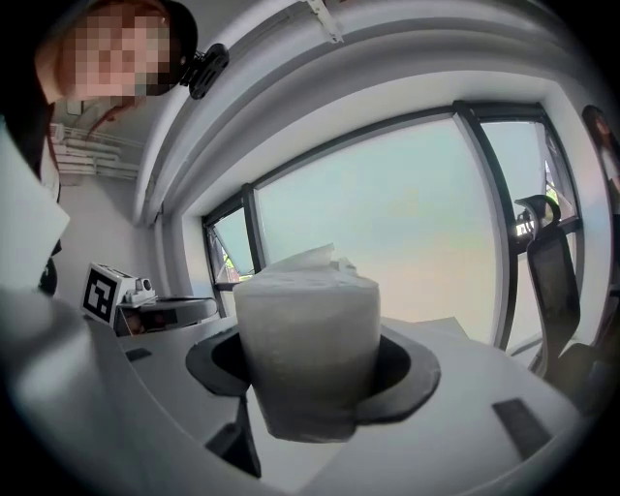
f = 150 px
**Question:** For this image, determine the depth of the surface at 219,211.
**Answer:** Around 53.0 inches.

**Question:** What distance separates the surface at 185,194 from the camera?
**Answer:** Around 48.2 inches.

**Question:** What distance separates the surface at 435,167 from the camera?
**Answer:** Around 23.6 inches.

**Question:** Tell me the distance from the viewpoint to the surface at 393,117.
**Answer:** Around 23.4 inches.

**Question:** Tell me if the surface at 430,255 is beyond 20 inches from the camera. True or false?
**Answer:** True.

